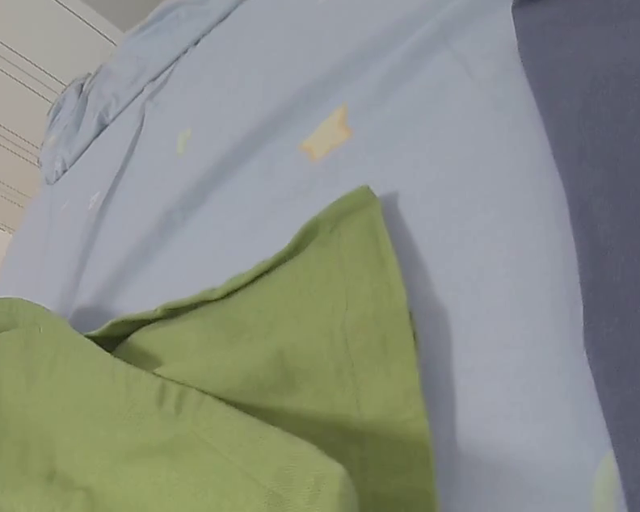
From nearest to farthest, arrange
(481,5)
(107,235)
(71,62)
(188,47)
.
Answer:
(481,5), (107,235), (188,47), (71,62)

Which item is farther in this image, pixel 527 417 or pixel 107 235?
pixel 107 235

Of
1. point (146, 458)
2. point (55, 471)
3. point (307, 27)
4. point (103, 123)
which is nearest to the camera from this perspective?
point (146, 458)

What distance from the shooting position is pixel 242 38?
0.469 meters

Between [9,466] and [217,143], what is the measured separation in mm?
268

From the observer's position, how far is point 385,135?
0.665 feet

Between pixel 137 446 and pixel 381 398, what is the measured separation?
11.3cm

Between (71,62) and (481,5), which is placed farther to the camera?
(71,62)

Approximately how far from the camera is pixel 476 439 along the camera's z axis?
0.103m

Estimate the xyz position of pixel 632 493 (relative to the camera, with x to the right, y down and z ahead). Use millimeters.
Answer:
(73, 49, 71)

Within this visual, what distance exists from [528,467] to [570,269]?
5.9 centimetres

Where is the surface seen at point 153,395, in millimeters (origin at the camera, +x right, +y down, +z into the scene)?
(-73, 57, 167)

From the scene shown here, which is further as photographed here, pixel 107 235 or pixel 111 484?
pixel 107 235

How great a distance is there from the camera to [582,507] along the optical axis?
77 millimetres

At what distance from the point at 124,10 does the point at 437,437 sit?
5.059 ft

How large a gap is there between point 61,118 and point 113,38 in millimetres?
363

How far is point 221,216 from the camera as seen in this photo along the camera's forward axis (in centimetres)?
26.3

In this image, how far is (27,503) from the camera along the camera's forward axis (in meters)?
0.174

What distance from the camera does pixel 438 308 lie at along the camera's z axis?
0.439 ft

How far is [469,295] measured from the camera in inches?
5.11

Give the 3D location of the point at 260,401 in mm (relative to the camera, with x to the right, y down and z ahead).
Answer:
(-21, 50, 140)

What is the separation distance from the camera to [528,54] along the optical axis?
0.174 m

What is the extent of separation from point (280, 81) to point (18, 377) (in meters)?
0.269
